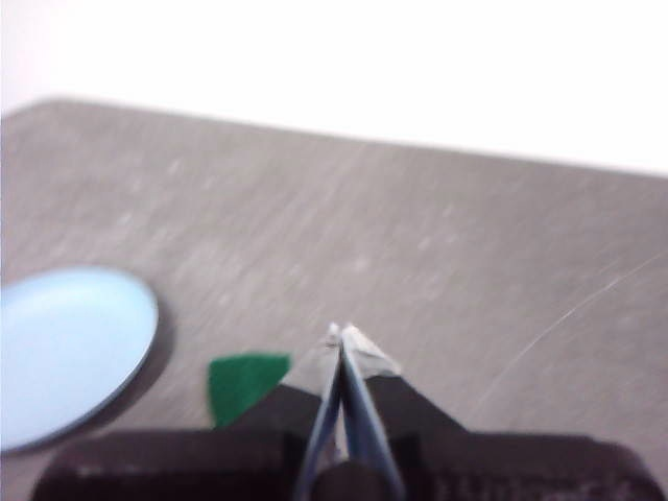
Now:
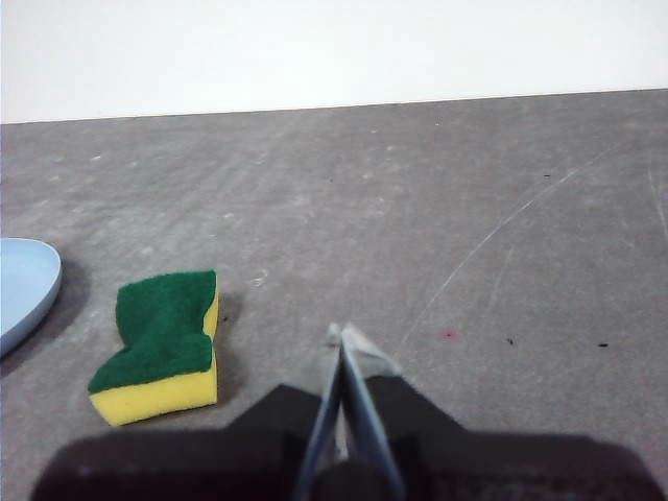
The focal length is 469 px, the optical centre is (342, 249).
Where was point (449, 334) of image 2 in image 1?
hidden
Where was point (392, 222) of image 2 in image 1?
[444, 310]
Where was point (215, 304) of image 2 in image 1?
hidden
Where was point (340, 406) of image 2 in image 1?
on the gripper
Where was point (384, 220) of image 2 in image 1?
[437, 305]
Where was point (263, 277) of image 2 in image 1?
hidden
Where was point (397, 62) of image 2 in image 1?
[466, 111]
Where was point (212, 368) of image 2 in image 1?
hidden
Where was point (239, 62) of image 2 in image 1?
[314, 85]
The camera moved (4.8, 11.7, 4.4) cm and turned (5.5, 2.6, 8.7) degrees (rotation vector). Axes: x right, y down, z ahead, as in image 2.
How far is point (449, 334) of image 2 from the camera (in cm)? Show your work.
Same point in image 1: hidden, so can't triangulate
Estimated depth ≈ 30.4 cm
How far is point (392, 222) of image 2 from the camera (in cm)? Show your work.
Same point in image 1: (444, 310)
Lens distortion: small
With the camera's turn undone = (444, 310) rotated by (-5.5, -2.6, -8.7) degrees = (435, 341)
Disparity in y = 341 - 222 = 119 px
Pixels from centre = 341 - 249 = 92 px
Depth = (focal length · move down - pixels from centre · move ahead) / disparity = (469 · 11.7 - 92 · 4.4) / 119 = (5487.3 - 404.8) / 119 = 5082.5 / 119 = 42.7 cm
